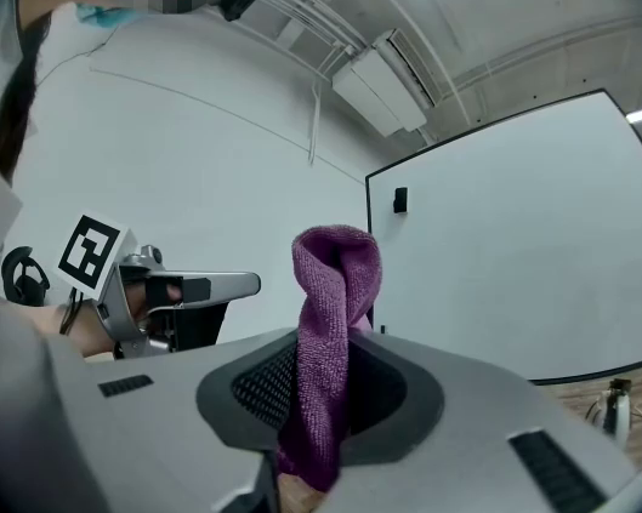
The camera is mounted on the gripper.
Query: How far apart, point to point, are the cloth at (328, 336) and the point at (458, 124)?
[A] 0.619 metres
[B] 3.463 metres
[C] 1.098 metres
[D] 1.950 metres
Result: [B]
Query: farther from camera: the point at (325, 127) than the cloth at (328, 336)?
[A] Yes
[B] No
Result: [A]
Query: How far are the point at (325, 127) and the point at (466, 355) from each other?
[A] 7.711 metres
[B] 3.857 metres
[C] 1.929 metres
Result: [C]
Query: Is the point at (312, 295) less than 0.05 metres from the camera?
[A] No
[B] Yes
Result: [A]
Query: How far is the point at (340, 331) to the point at (408, 205)?
[A] 0.381 metres
[B] 0.098 metres
[C] 0.753 metres
[D] 0.193 metres
Result: [C]
Query: Am I right that the point at (458, 124) is closer to the camera than the point at (408, 205), or not?
[A] Yes
[B] No
Result: [B]
Query: checking depth order, the point at (340, 331) or the point at (295, 79) nearer the camera?
[A] the point at (340, 331)
[B] the point at (295, 79)
Result: [A]
Query: Quick one: depth of the point at (466, 355)?
[A] 0.252 metres
[B] 0.138 metres
[C] 0.461 metres
Result: [C]
